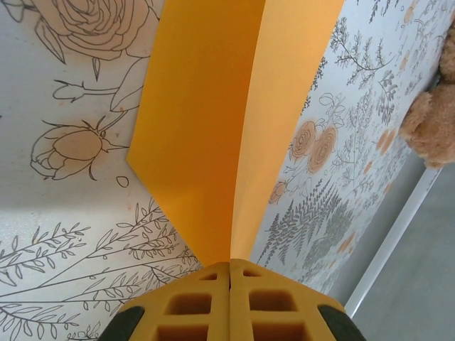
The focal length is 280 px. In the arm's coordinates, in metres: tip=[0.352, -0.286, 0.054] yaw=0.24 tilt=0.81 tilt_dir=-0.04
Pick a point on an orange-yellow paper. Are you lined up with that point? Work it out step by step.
Orange-yellow paper: pixel (232, 67)
Spot straight below the gripper: (204, 252)
Error right in the image ≈ 0.021 m
Error up in the image ≈ 0.060 m
Image right, in the arm's axes = (cos(yaw), sin(yaw)) = (cos(0.24), sin(0.24)) = (0.971, 0.238)
Image up, in the arm's axes = (-sin(yaw), cos(yaw)) = (-0.238, 0.971)
Move = error right × image right + error up × image up = 0.021 × (0.971, 0.238) + 0.060 × (-0.238, 0.971) = (0.006, 0.063) m
New position = tip + move = (0.352, -0.286) + (0.006, 0.063) = (0.358, -0.223) m
Distance to move = √(0.006² + 0.063²) = 0.063 m
Lined up (within 0.02 m)? 0.063 ≥ 0.02, so no
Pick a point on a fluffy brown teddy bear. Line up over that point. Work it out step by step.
Fluffy brown teddy bear: pixel (427, 129)
Spot straight below the gripper: (204, 252)
Error right in the image ≈ 0.388 m
Error up in the image ≈ -0.105 m (measured parallel to the ground, though from here the point appears above the landing spot)
Image right, in the arm's axes = (cos(yaw), sin(yaw)) = (cos(0.24), sin(0.24)) = (0.971, 0.238)
Image up, in the arm's axes = (-sin(yaw), cos(yaw)) = (-0.238, 0.971)
Move = error right × image right + error up × image up = 0.388 × (0.971, 0.238) + (-0.105) × (-0.238, 0.971) = (0.402, -0.010) m
New position = tip + move = (0.352, -0.286) + (0.402, -0.010) = (0.754, -0.296) m
Distance to move = √(0.402² + (-0.010)²) = 0.402 m
Lined up to begin with (within 0.02 m)? 0.402 ≥ 0.02, so no
